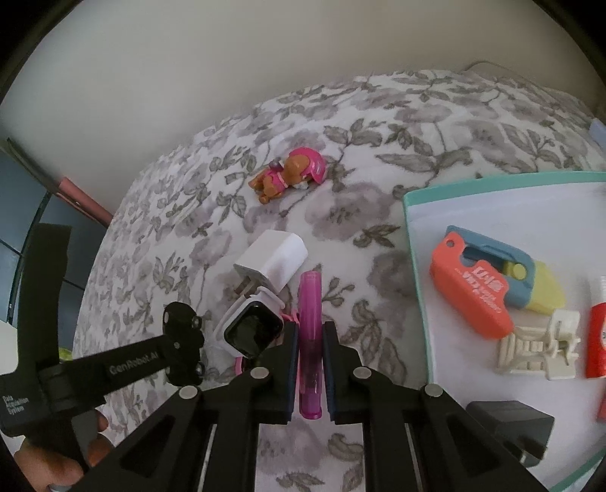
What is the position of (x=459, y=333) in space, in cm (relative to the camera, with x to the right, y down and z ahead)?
(9.4, 4.2, 11.8)

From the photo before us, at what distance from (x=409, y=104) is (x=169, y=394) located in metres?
0.438

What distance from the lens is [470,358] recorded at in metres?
0.109

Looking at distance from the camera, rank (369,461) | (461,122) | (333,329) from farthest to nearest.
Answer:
(461,122), (333,329), (369,461)

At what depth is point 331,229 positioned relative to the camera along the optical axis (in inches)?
7.53

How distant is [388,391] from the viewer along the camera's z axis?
0.068m

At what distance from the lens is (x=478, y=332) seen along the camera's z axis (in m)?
0.112

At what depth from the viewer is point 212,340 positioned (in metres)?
0.197

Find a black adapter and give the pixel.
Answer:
[508,423]

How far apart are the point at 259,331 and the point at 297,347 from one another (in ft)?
0.192

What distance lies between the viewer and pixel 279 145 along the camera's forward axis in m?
0.277

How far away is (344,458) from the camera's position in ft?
0.378

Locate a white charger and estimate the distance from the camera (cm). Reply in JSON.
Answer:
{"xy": [273, 260], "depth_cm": 15.9}

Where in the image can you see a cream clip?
(537,344)

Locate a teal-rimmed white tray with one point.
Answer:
(412,242)

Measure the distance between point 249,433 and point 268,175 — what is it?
220 millimetres

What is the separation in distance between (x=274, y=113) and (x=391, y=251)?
1.069 feet

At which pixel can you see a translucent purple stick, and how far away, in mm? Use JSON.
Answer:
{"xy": [311, 325], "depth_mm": 117}

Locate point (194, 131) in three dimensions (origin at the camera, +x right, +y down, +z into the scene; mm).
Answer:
(-299, -361, 493)

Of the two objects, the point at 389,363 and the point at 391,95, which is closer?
the point at 389,363

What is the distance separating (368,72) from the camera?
0.290m

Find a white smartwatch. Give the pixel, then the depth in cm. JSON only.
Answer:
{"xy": [251, 329], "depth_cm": 14.8}

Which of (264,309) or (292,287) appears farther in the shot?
(292,287)
